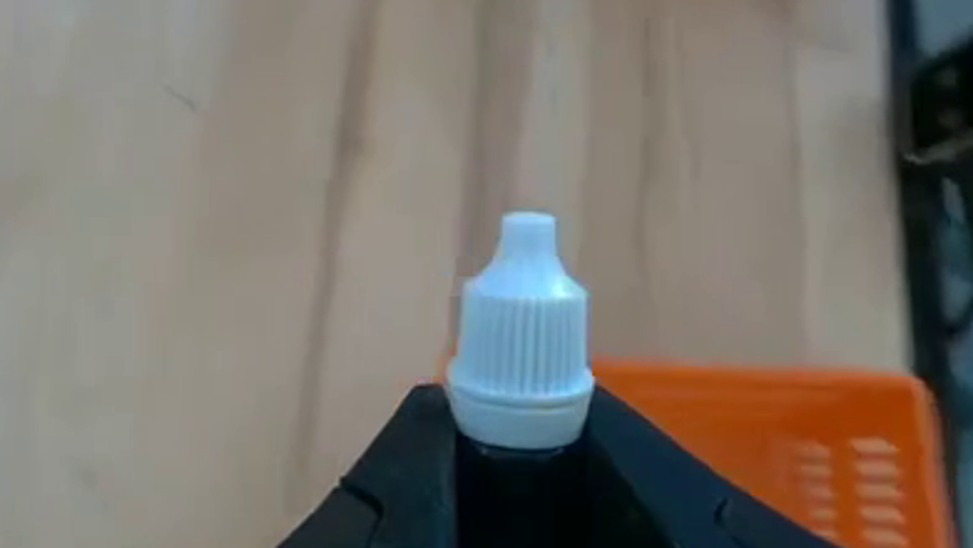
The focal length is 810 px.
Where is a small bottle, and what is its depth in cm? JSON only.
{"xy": [518, 382], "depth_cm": 8.8}
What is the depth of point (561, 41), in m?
0.320
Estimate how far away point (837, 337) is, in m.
0.312
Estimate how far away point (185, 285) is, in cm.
26.6
